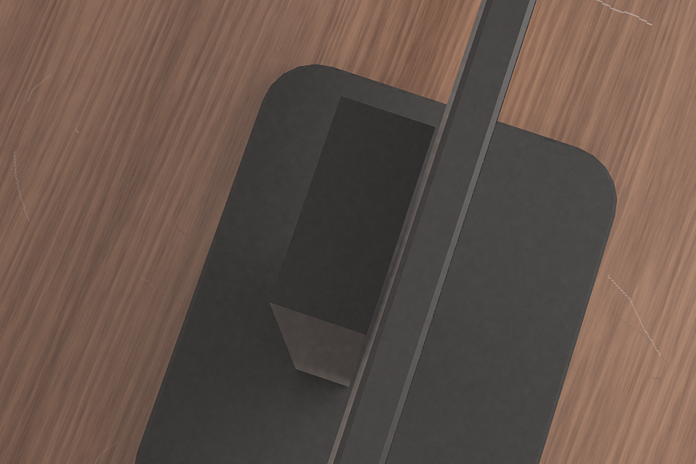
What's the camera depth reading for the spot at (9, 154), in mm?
617 millimetres
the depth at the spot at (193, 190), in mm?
616 millimetres
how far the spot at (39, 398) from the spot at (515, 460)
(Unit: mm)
214 millimetres
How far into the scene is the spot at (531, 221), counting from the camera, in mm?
605 millimetres
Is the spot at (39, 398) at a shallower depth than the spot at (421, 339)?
No
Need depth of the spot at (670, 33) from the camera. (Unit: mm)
631 millimetres
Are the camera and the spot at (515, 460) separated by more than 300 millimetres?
Yes
